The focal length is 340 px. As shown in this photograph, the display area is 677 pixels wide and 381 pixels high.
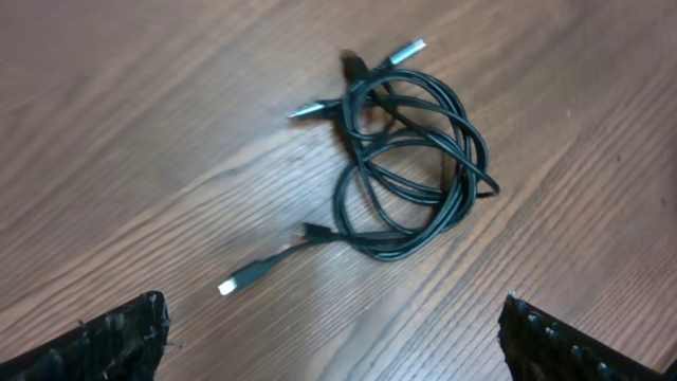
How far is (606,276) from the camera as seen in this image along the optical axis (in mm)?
303

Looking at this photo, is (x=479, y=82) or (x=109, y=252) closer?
(x=109, y=252)

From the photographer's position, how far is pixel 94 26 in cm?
27.6

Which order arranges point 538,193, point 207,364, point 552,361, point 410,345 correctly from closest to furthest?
point 552,361, point 207,364, point 410,345, point 538,193

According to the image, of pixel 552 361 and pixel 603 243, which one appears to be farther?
pixel 603 243

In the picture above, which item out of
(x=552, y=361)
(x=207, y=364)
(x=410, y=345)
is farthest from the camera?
(x=410, y=345)

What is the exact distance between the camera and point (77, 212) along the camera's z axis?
0.836ft

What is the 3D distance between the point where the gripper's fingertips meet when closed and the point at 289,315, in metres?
0.184

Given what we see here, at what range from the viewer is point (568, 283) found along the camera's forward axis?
0.298m

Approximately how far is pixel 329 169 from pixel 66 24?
0.791 feet

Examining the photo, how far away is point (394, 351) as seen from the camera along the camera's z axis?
271 millimetres

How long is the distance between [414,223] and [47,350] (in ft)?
0.832

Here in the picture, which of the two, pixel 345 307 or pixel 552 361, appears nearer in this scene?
pixel 552 361

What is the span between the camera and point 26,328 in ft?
0.788

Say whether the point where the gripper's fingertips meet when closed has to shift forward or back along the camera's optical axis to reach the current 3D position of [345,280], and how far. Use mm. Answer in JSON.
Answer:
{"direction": "forward", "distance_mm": 178}

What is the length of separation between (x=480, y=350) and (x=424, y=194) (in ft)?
0.446

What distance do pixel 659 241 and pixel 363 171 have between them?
288 mm

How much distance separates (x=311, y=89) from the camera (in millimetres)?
292

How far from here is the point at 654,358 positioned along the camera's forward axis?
0.299 m

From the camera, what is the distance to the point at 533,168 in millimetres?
309

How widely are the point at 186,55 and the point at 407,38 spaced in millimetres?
192

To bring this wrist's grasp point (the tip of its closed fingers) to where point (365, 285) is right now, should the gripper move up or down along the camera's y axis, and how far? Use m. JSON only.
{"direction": "down", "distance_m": 0.042}

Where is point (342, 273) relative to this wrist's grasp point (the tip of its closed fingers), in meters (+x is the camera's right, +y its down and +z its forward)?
(0.003, 0.032, 0.179)

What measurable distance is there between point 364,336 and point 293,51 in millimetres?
242

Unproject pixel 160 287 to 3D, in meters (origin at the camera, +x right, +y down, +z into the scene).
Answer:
(-0.134, 0.072, 0.255)

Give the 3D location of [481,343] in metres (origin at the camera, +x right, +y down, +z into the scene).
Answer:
(0.117, 0.125, 0.281)

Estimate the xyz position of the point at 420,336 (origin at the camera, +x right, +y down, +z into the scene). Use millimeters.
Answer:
(65, 116, 275)
